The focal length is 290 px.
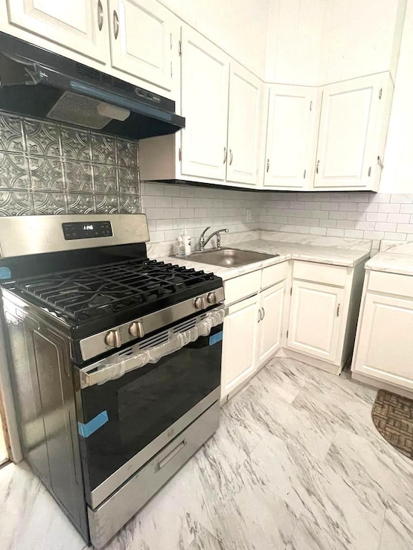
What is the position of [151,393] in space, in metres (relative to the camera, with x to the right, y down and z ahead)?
(-0.22, 0.48, 1.18)

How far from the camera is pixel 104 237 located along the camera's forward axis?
5.18ft

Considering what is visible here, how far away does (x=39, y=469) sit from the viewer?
1400 mm

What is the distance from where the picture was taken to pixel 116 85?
3.94ft

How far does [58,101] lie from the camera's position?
1179 mm

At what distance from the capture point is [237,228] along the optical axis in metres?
2.75

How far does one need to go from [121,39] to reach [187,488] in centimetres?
205

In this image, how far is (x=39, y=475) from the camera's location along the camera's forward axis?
1.42m

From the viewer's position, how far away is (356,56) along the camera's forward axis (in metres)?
2.03

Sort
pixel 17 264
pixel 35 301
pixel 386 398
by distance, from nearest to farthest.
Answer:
1. pixel 35 301
2. pixel 17 264
3. pixel 386 398

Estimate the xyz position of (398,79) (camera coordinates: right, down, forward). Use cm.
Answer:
(148, -151, 218)

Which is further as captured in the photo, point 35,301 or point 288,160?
point 288,160

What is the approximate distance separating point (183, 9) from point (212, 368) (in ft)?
6.06

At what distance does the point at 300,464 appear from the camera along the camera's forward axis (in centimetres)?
153

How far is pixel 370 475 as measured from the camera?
1463mm

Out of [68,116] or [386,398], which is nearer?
[68,116]

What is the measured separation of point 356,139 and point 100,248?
198 cm

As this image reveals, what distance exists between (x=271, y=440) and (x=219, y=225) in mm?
1646

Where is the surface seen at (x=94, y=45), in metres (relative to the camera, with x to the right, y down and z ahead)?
(-0.44, -0.92, 1.15)

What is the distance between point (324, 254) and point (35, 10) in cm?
207

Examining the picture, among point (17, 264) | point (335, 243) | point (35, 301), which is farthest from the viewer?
point (335, 243)

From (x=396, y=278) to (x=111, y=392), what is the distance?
184 centimetres

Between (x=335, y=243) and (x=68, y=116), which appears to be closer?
(x=68, y=116)
